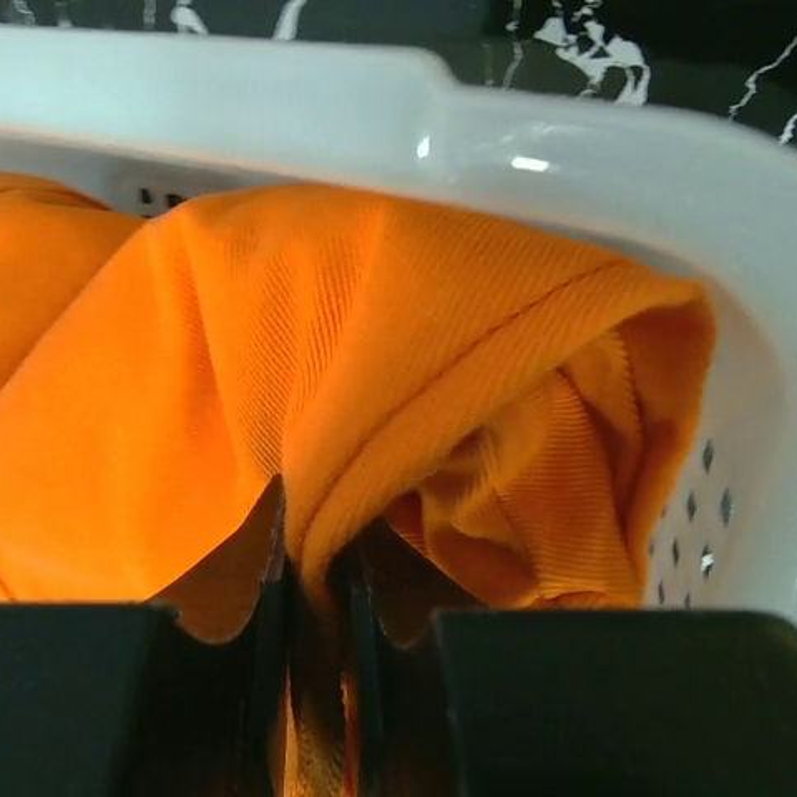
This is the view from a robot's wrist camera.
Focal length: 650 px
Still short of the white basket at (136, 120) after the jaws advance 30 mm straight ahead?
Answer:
no
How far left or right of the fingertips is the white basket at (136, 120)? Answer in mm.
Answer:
left by 29 mm
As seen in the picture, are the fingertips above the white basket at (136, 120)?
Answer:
no
